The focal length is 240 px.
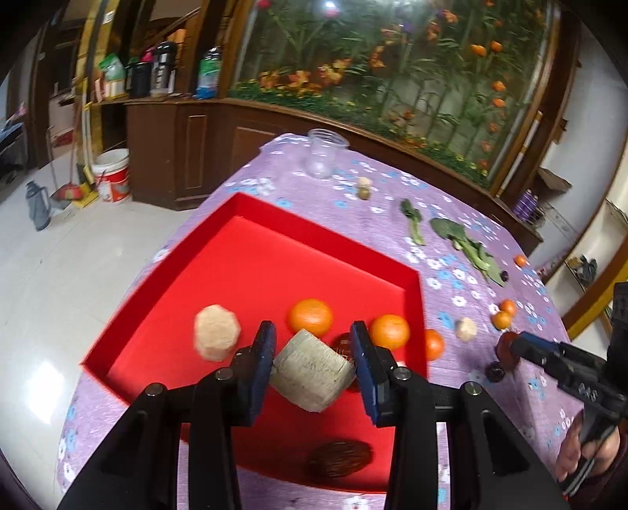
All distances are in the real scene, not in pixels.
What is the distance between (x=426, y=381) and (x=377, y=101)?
1418mm

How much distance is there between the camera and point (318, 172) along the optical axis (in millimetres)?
448

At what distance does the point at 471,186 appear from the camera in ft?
4.000

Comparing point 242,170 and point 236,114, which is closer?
point 242,170

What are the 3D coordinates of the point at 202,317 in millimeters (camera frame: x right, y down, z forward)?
(-76, 36, 150)

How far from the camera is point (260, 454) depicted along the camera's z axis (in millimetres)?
120

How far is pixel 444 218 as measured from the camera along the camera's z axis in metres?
0.521

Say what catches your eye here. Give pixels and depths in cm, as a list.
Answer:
- red tray [220, 251]: 23.0 cm
- beige cut block [310, 371]: 10.1 cm
- desk [393, 204]: 46.5 cm
- dark oval fruit [338, 458]: 11.3 cm

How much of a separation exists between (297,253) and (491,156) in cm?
163.8

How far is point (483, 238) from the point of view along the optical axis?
0.533m

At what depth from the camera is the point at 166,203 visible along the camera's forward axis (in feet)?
4.384

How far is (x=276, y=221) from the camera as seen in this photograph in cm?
26.8

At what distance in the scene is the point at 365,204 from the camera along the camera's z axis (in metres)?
0.425

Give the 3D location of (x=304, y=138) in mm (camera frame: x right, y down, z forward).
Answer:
(-24, -353, 612)

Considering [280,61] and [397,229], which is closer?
[397,229]

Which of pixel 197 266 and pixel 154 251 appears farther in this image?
pixel 154 251

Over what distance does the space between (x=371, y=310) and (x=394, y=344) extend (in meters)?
0.055

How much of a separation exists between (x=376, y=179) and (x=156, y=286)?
525mm
